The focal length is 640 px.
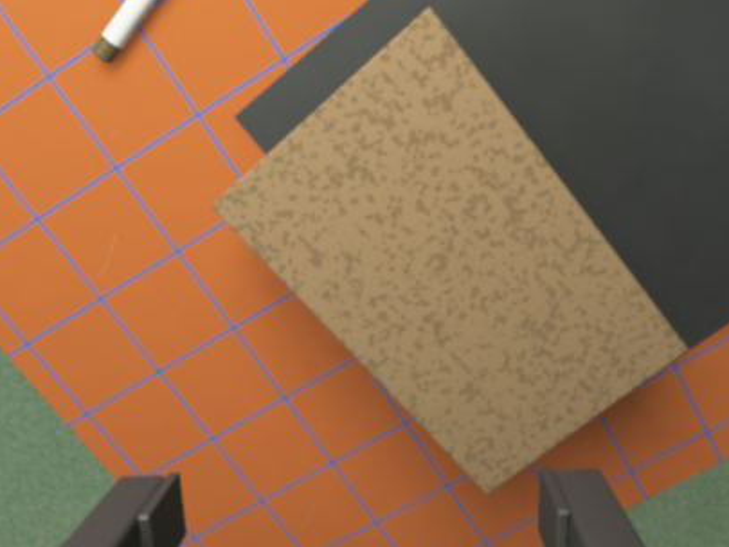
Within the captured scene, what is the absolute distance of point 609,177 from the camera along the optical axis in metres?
0.343

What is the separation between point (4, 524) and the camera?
146.6 cm

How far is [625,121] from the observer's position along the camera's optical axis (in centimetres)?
33.5

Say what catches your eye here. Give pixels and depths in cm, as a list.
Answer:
- box (450, 258): 27.3 cm
- pen (137, 8): 31.9 cm

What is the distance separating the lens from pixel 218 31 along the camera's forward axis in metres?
0.331

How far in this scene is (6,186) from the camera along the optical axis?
354mm

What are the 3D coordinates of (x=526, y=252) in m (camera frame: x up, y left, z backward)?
(0.009, -0.070, -0.271)

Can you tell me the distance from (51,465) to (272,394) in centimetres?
125.9

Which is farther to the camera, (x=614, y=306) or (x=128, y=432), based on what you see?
(x=128, y=432)

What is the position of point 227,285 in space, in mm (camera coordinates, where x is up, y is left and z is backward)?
(-7, 77, -367)

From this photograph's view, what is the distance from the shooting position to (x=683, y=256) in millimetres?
355

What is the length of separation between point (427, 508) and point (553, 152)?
23.5cm

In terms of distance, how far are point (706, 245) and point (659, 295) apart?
3.8 centimetres

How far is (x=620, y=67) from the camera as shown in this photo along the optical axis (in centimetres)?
32.8

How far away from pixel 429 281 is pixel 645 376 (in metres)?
0.111

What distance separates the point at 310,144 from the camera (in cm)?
26.1
